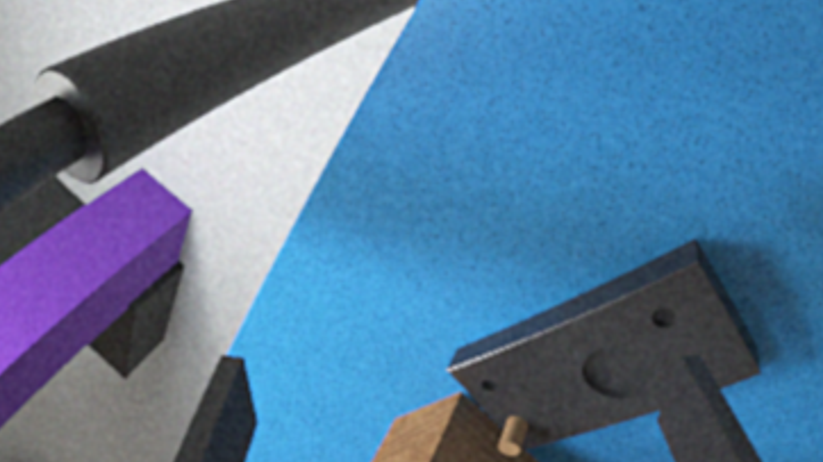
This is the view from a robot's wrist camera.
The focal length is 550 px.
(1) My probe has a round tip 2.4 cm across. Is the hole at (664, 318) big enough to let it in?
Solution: No
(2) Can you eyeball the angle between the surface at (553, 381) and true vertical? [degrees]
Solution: 90
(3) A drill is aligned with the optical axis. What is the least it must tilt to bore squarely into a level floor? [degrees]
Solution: 40
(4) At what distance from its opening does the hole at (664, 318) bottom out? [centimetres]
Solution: 0.5
